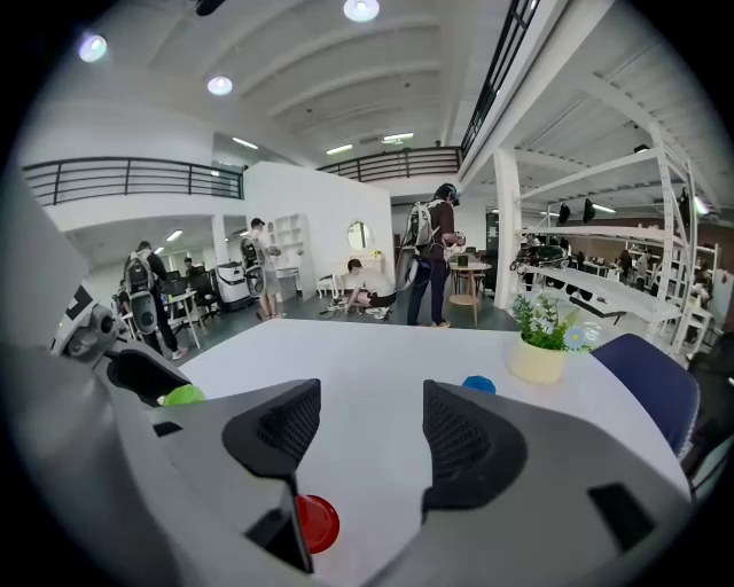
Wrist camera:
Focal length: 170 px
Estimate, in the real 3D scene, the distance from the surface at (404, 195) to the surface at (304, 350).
514.8 centimeters.
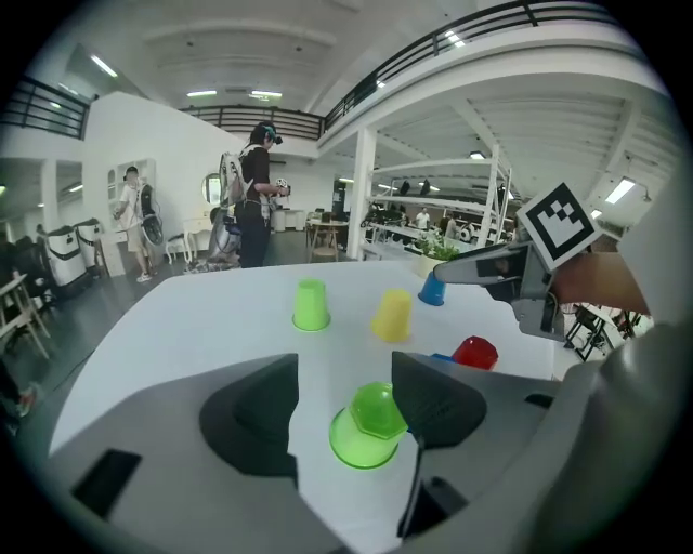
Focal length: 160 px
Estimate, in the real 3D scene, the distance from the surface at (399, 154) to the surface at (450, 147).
130.4 centimeters.
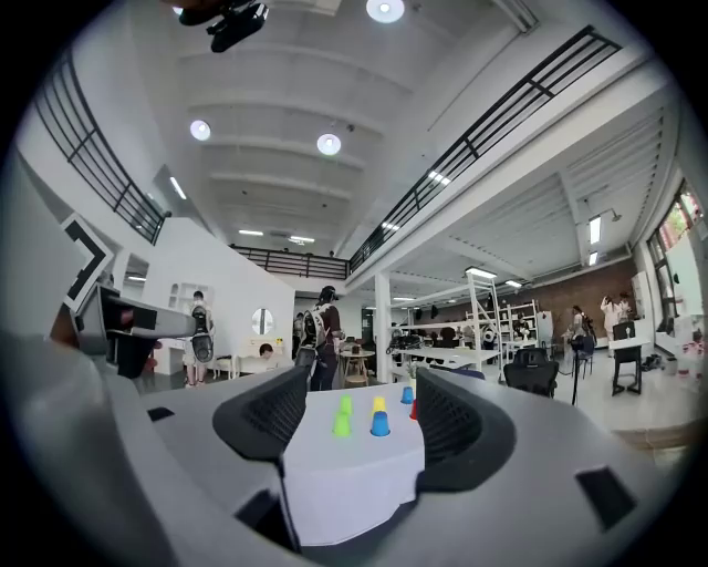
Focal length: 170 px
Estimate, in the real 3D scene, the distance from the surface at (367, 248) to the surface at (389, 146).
304.8 centimeters.
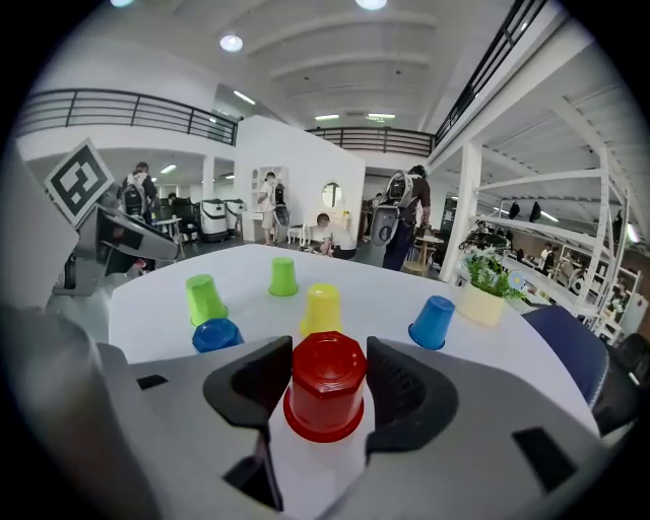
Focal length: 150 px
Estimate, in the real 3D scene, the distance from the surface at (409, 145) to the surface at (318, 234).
408.2 centimeters.
